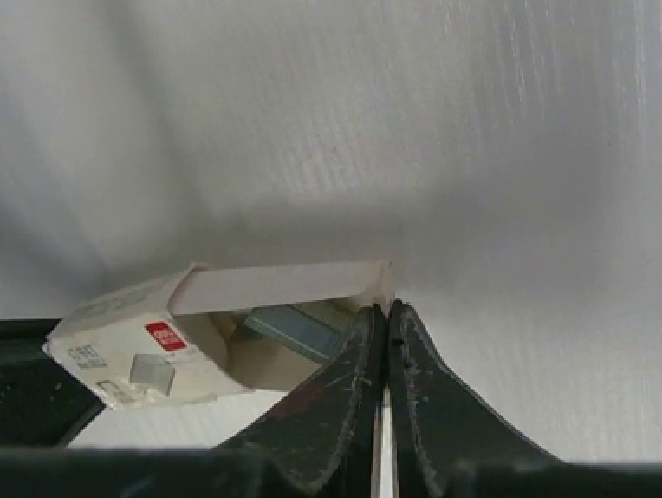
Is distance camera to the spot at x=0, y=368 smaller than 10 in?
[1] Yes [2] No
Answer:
1
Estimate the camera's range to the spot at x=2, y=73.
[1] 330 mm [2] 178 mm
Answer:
2
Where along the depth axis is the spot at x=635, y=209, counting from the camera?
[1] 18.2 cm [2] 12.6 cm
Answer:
2
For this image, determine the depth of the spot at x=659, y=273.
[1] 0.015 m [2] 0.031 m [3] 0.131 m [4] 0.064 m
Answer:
3
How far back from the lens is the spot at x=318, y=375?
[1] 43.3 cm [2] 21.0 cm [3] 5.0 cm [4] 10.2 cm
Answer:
4
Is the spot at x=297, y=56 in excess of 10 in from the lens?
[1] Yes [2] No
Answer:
2
